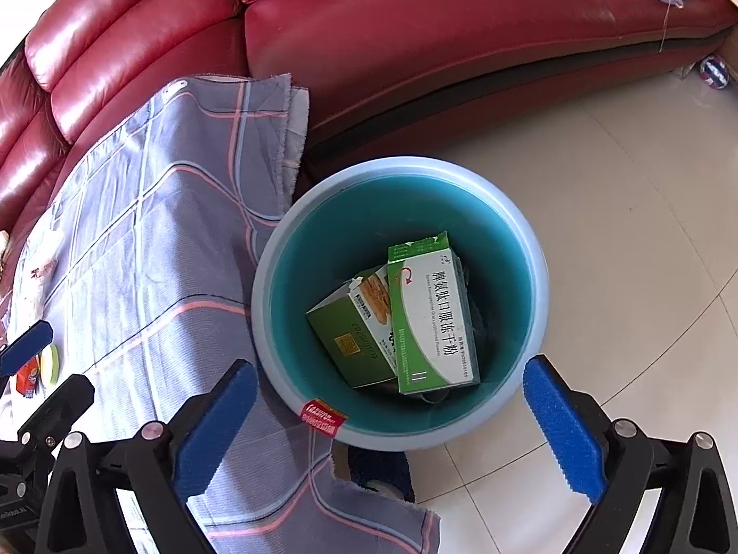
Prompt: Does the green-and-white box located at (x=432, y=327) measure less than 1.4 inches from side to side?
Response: no

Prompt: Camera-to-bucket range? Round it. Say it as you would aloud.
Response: thirteen inches

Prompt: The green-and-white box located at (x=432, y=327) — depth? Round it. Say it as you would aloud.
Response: twelve inches

